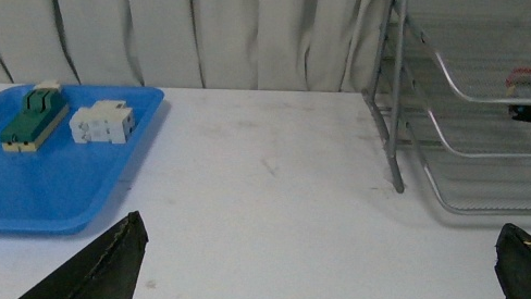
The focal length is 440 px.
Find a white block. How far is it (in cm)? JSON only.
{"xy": [103, 123], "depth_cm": 60.1}
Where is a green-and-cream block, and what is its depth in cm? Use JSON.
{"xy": [33, 117], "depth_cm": 61.6}
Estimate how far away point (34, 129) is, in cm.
59.3
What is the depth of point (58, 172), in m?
0.56
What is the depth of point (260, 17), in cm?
68.5
